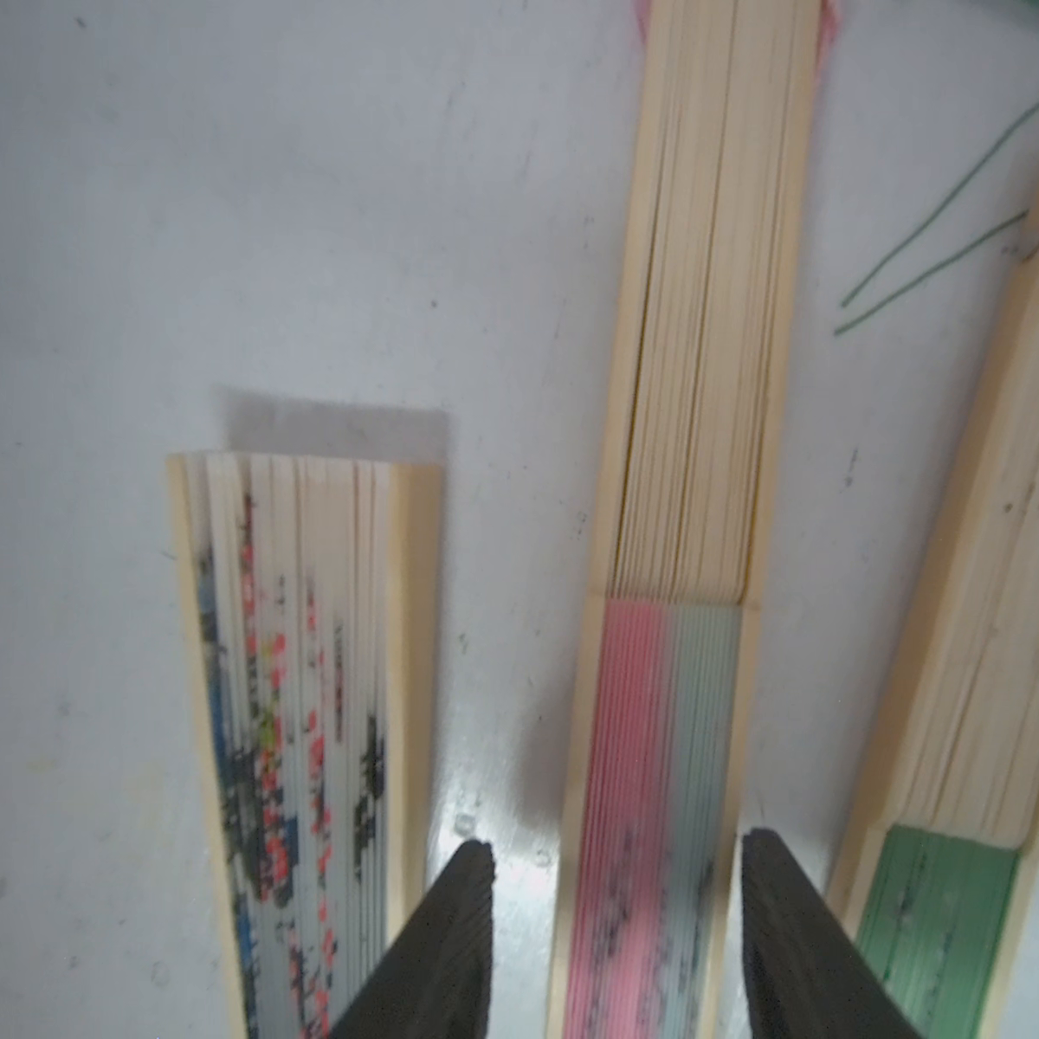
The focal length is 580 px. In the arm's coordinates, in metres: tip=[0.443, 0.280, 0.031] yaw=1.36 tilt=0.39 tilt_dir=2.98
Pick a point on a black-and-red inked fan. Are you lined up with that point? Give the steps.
Black-and-red inked fan: pixel (301, 674)
Going straight down, the gripper lands at: (555, 860)
Error right in the picture ≈ -0.040 m
Error up in the picture ≈ 0.029 m
Picture right, in the arm's axes = (cos(yaw), sin(yaw)) = (cos(1.36), sin(1.36)) = (0.209, 0.978)
Picture up, in the arm's axes = (-sin(yaw), cos(yaw)) = (-0.978, 0.209)
Move = error right * picture right + error up * picture up = -0.040 * (0.209, 0.978) + 0.029 * (-0.978, 0.209) = (-0.037, -0.033) m
New position = tip + move = (0.443, 0.280) + (-0.037, -0.033) = (0.406, 0.247) m
Distance to move = sqrt((-0.037)^2 + (-0.033)^2) = 0.050 m
Lined up (within 0.02 m)? 0.050 >= 0.02, so no
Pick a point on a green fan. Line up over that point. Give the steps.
Green fan: pixel (949, 907)
Going straight down, the gripper lands at: (555, 860)
Error right in the picture ≈ 0.065 m
Error up in the picture ≈ -0.009 m
Picture right, in the arm's axes = (cos(yaw), sin(yaw)) = (cos(1.36), sin(1.36)) = (0.209, 0.978)
Picture up, in the arm's axes = (-sin(yaw), cos(yaw)) = (-0.978, 0.209)
Move = error right * picture right + error up * picture up = 0.065 * (0.209, 0.978) + (-0.009) * (-0.978, 0.209) = (0.022, 0.062) m
New position = tip + move = (0.443, 0.280) + (0.022, 0.062) = (0.465, 0.342) m
Distance to move = sqrt(0.022^2 + 0.062^2) = 0.066 m
Already lined up (within 0.02 m)? 0.066 >= 0.02, so no
